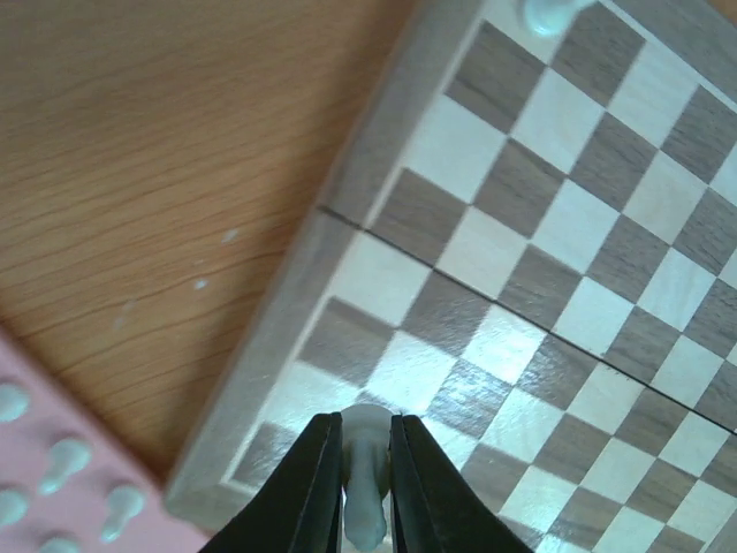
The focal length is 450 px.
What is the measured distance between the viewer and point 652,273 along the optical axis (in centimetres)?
19.7

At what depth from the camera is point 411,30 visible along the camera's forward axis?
0.525 feet

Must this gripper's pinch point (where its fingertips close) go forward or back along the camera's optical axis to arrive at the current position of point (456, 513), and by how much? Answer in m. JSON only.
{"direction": "back", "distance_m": 0.040}

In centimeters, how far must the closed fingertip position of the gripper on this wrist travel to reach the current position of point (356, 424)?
0.7

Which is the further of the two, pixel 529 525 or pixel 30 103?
pixel 529 525

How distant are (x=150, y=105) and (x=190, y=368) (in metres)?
0.11

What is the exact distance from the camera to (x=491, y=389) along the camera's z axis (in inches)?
7.75

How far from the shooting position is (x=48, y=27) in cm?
16.3

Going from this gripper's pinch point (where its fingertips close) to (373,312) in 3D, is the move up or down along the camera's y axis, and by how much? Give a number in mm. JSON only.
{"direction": "up", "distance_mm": 21}

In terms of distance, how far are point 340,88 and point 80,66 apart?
0.322 feet

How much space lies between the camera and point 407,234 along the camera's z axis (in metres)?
0.17

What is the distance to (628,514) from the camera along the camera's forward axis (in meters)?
0.23

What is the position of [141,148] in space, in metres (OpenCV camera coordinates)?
(-0.088, -0.052, 0.176)

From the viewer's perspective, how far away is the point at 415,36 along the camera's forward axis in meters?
0.16

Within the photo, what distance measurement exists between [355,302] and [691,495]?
20.9cm

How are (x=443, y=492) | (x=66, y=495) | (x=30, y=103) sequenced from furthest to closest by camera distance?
1. (x=66, y=495)
2. (x=30, y=103)
3. (x=443, y=492)

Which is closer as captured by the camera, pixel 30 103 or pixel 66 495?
pixel 30 103

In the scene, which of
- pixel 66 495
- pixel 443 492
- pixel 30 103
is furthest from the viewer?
pixel 66 495

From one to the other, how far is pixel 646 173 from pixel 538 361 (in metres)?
0.09

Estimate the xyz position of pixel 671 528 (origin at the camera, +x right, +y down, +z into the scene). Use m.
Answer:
(0.162, 0.131, 0.235)

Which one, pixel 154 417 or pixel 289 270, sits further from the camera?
pixel 154 417

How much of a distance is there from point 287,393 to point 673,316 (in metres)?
0.18

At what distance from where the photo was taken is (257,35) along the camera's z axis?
0.17 meters

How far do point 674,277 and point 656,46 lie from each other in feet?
0.32

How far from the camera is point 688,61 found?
0.586ft

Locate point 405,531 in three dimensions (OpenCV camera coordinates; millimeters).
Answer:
(6, 39, 69)

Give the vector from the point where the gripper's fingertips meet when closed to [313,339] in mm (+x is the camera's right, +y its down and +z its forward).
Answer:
(-21, -11, 83)
